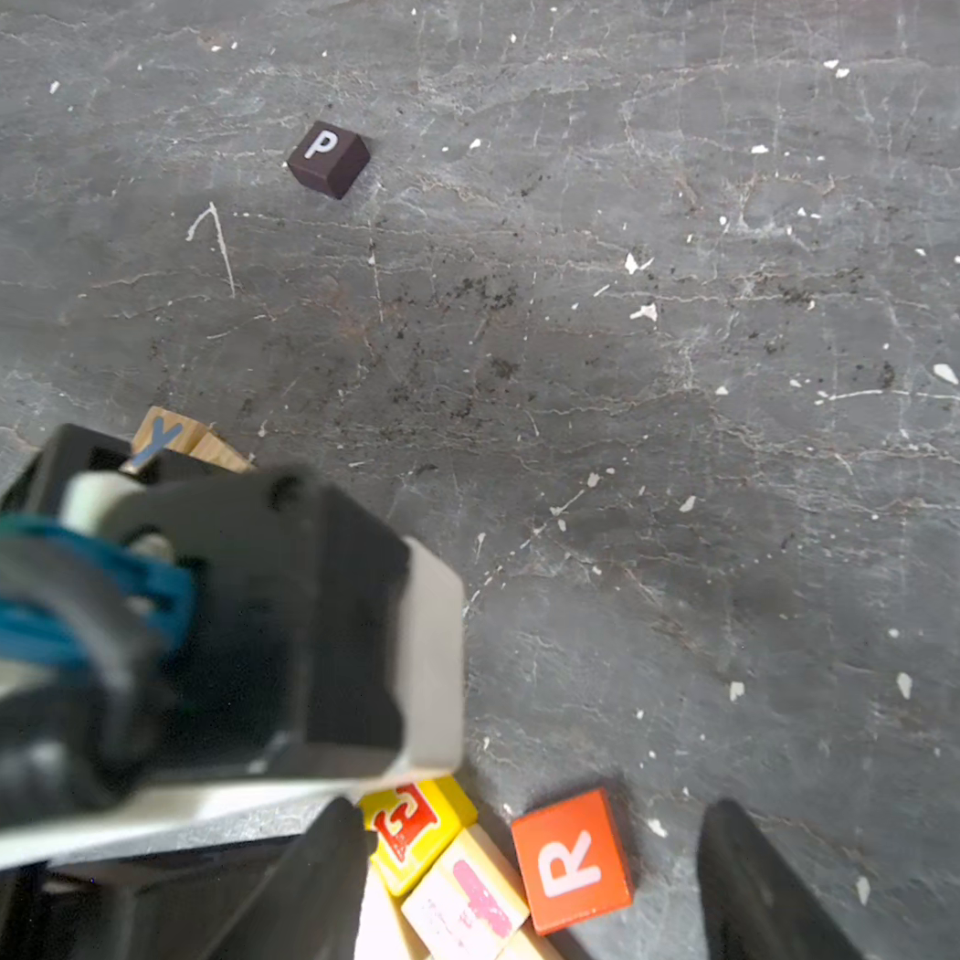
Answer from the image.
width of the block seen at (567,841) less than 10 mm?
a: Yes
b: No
b
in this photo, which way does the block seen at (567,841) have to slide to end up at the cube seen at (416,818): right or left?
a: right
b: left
b
